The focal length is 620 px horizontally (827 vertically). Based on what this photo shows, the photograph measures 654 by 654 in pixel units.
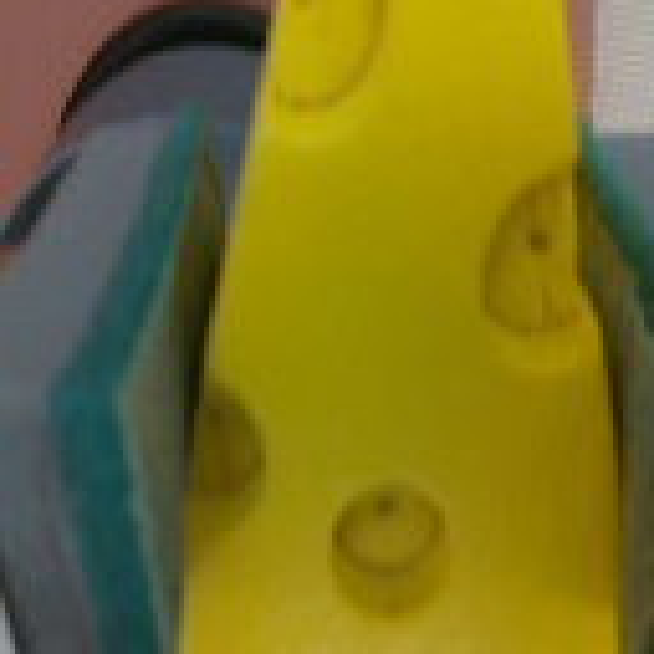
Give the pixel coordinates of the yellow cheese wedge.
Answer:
[411, 309]

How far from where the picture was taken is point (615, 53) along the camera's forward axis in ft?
0.68
